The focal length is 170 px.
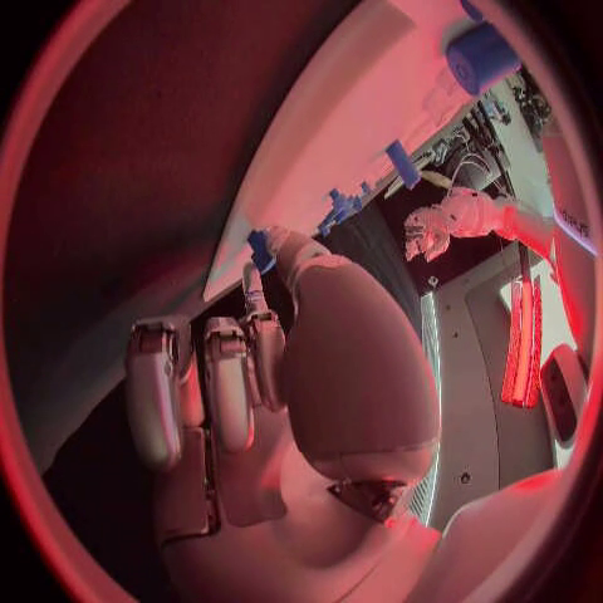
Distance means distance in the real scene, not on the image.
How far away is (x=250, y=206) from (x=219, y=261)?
0.056 m

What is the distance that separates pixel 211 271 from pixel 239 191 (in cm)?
7.2

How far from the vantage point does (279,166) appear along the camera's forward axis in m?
0.068

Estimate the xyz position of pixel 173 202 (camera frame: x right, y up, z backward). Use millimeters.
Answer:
(-54, 34, -58)

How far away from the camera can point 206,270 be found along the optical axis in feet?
0.429

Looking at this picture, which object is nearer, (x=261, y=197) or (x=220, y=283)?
(x=261, y=197)

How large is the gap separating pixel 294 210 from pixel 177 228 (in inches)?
2.94

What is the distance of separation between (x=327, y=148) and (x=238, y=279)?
0.523 feet

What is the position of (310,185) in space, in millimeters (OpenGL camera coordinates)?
(8, 57, -94)

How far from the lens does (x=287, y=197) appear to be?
8.8 centimetres

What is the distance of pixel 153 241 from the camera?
6.3 centimetres

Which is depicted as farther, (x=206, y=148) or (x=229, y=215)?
(x=229, y=215)

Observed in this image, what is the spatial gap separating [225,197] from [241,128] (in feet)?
0.114

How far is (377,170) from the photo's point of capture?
204 mm

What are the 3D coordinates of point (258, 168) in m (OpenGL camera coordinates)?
(-0.019, 0.052, -0.072)

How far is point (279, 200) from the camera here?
3.29 inches

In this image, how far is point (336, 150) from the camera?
0.074m

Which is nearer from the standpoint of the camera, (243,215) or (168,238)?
(168,238)

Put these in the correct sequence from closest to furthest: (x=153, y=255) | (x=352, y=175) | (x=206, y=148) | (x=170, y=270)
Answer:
(x=206, y=148)
(x=153, y=255)
(x=170, y=270)
(x=352, y=175)

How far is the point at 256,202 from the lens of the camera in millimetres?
83

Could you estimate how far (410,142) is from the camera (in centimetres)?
15.9

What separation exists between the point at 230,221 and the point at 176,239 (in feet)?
0.113

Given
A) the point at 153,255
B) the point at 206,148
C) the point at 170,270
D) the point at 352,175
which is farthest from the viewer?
the point at 352,175
